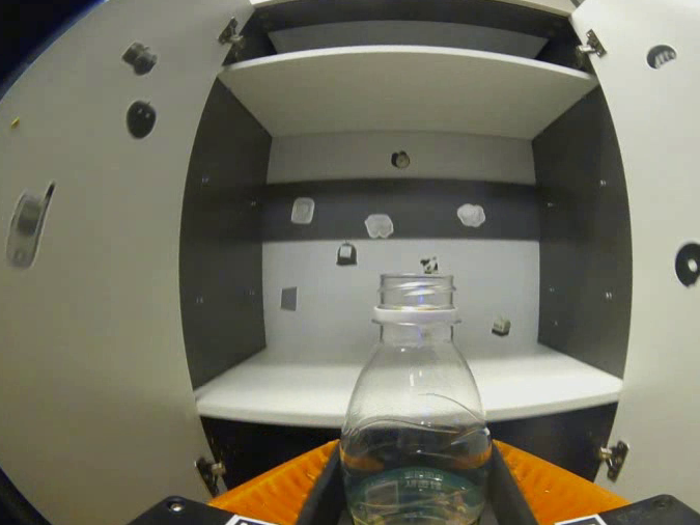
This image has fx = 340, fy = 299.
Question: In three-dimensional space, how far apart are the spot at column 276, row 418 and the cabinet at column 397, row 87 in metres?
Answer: 0.482

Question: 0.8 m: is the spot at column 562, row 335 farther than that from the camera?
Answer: no

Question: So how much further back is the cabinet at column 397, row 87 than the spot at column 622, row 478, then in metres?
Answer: 0.229

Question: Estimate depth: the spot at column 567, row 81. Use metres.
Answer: 0.314

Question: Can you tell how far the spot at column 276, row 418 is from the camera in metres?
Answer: 0.274

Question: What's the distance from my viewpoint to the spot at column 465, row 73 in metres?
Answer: 0.354

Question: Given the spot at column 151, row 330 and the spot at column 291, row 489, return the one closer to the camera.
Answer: spot at column 291, row 489

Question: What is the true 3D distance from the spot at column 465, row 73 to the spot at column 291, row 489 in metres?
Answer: 0.488

